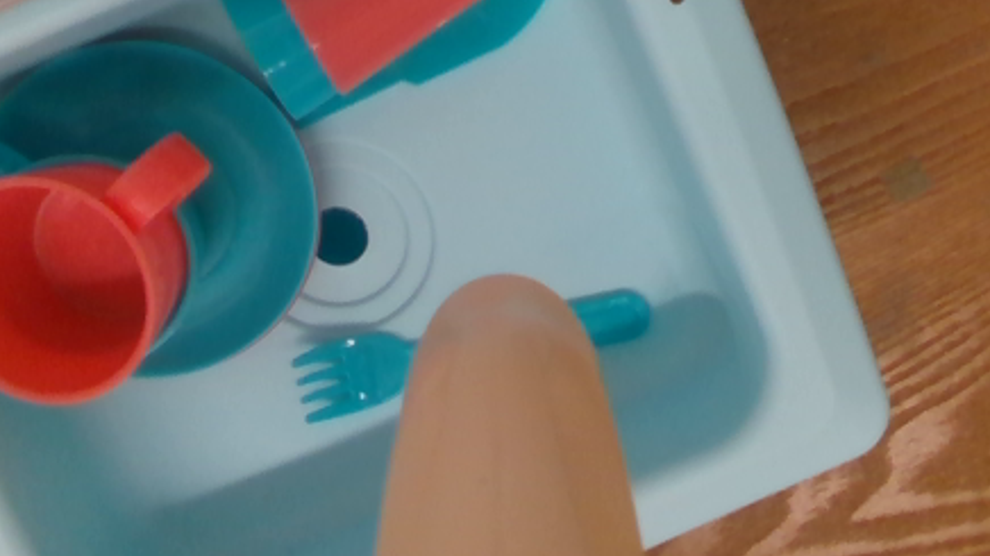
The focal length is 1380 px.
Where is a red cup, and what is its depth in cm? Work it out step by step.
Pixel: (57, 262)
Endpoints: (53, 166), (107, 388)
Span in the image = √((107 - 53)² + (388 - 166)²) = 228 px
Actual span ≈ 5.7 cm
Distance = focal length · actual span / span in the image = 1380 · 5.7 / 228 = 34.5 cm
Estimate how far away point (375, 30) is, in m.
0.370
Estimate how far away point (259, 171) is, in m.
0.397
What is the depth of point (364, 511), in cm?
41.1
